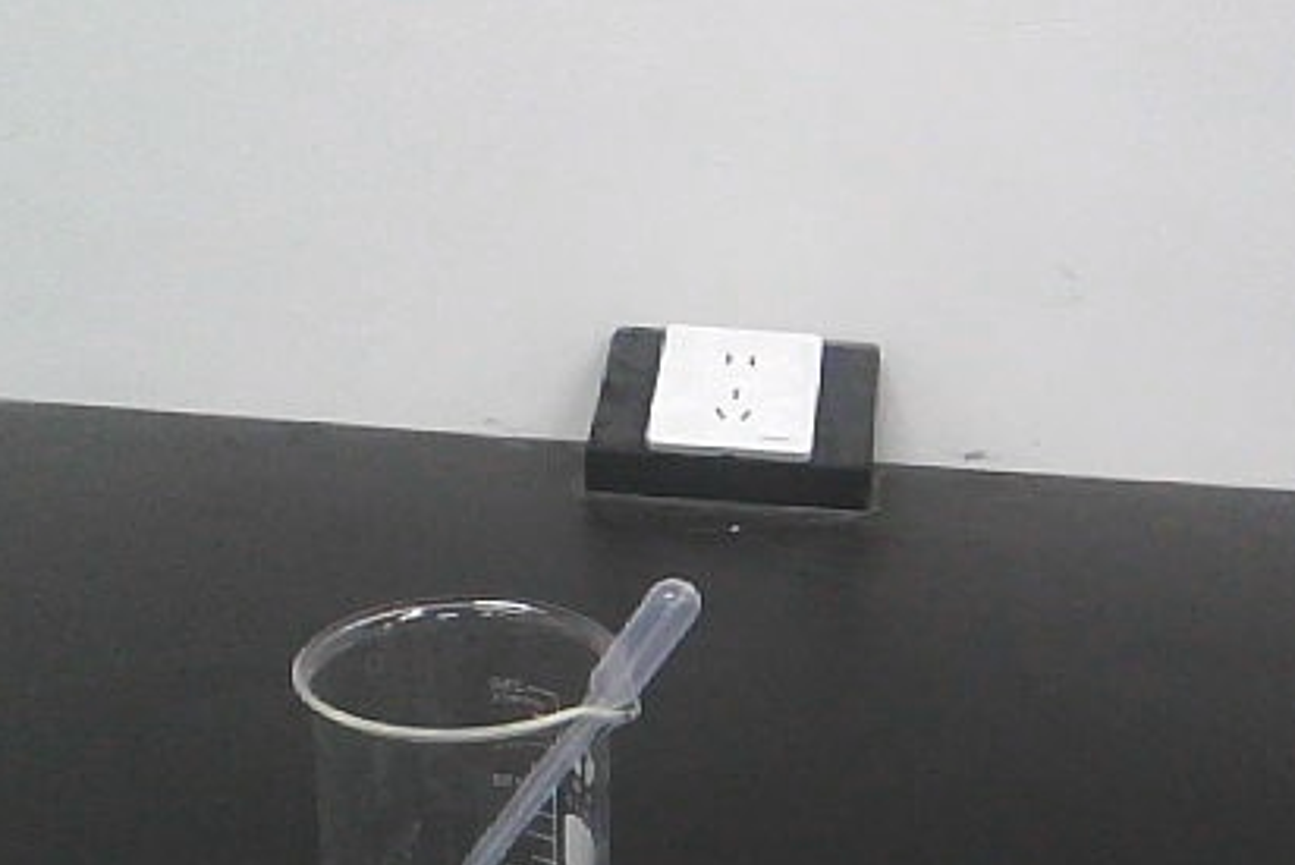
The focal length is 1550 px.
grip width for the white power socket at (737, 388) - 8.4 centimetres
